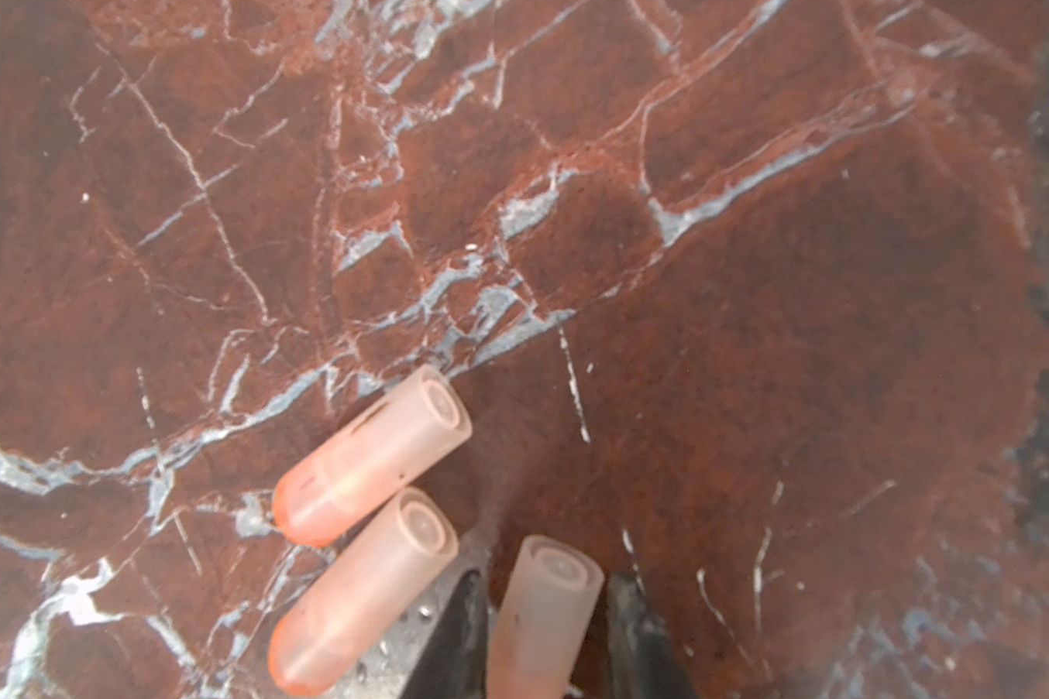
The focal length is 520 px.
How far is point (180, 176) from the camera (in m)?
0.119
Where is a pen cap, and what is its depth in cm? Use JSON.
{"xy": [401, 552], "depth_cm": 9.5}
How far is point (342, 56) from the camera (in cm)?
11.4
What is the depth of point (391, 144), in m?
0.111
